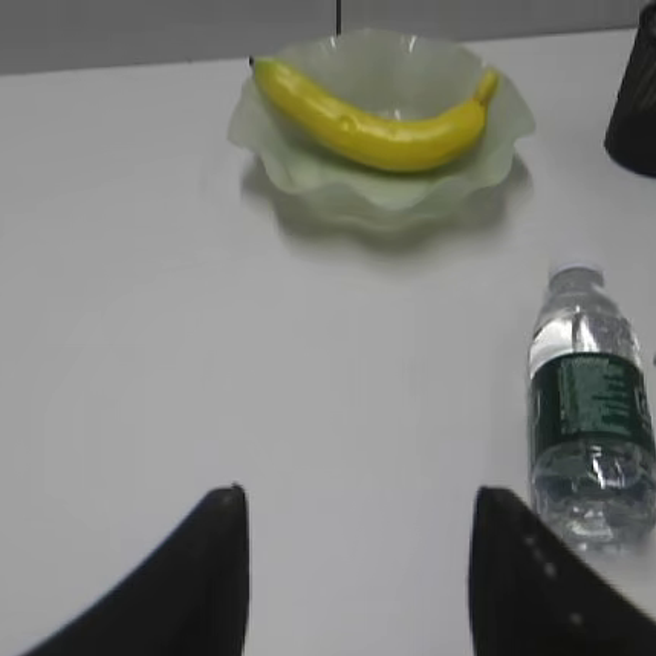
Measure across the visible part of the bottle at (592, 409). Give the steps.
Actual size ≈ 5.6 cm
Edge pixels: (528, 409), (649, 409)
Size in pixels = 649 - 528 = 121 px
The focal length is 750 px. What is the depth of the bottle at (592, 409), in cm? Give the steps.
Depth = focal length * actual size / size in pixels = 750 * 5.6 / 121 = 34.7 cm
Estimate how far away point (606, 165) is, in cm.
58.2
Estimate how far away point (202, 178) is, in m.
0.572
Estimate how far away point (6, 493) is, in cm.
39.5
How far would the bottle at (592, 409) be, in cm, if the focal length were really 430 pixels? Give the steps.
Depth = focal length * actual size / size in pixels = 430 * 5.6 / 121 = 19.9 cm
